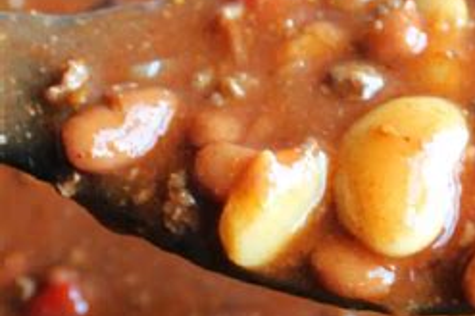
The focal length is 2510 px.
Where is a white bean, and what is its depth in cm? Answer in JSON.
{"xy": [272, 205], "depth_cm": 30.8}
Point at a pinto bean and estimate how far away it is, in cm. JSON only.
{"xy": [118, 130], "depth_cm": 31.3}
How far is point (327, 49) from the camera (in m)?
0.323
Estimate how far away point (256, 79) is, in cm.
31.9
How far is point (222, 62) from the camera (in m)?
0.322
